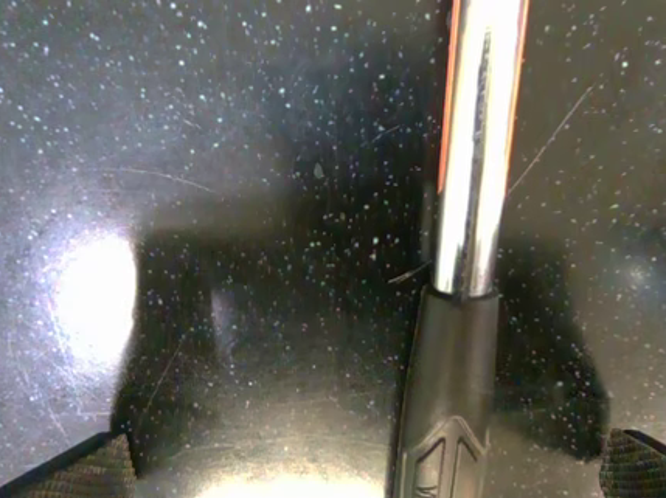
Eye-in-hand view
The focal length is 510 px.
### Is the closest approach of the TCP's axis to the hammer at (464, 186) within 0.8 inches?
nope

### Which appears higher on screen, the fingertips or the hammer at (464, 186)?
the hammer at (464, 186)

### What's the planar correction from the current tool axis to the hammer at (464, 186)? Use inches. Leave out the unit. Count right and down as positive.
[0.6, -1.9]

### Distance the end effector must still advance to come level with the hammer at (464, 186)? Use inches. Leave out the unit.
0.3

